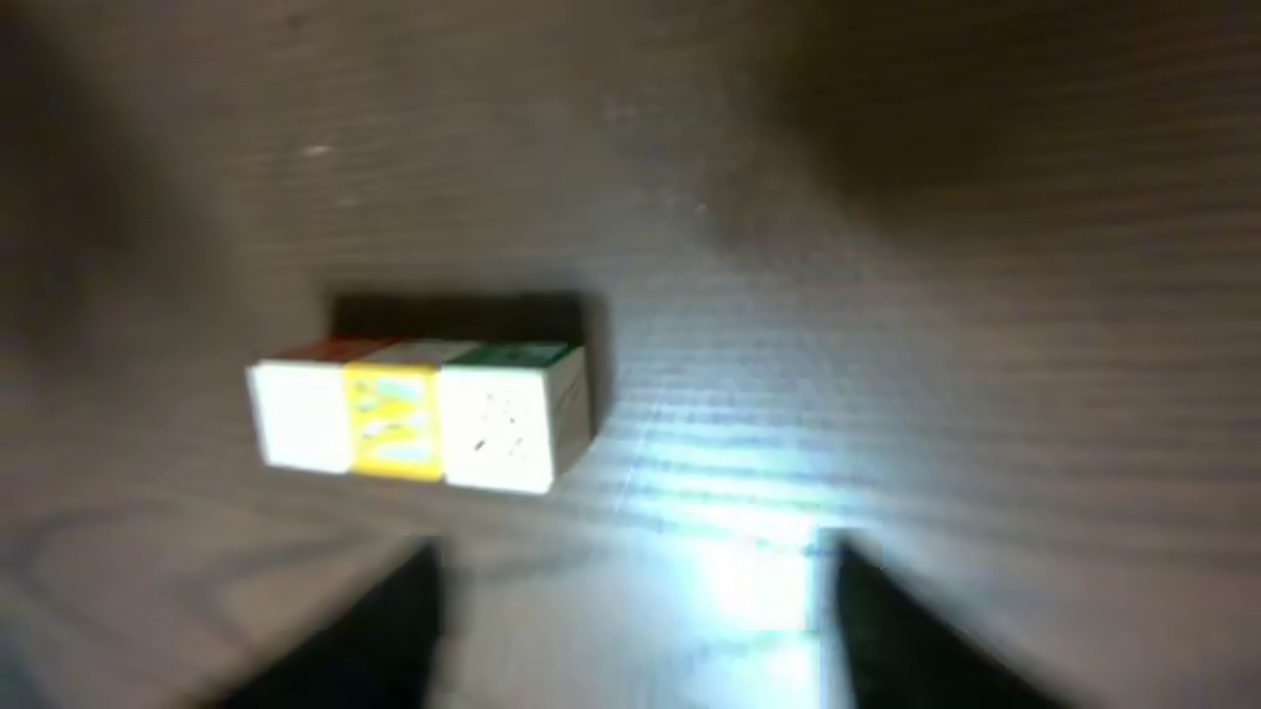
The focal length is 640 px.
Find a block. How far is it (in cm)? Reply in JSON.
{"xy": [509, 385], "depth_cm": 15.2}
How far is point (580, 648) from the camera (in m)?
0.203
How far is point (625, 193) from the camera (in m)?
0.163
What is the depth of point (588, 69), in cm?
15.8
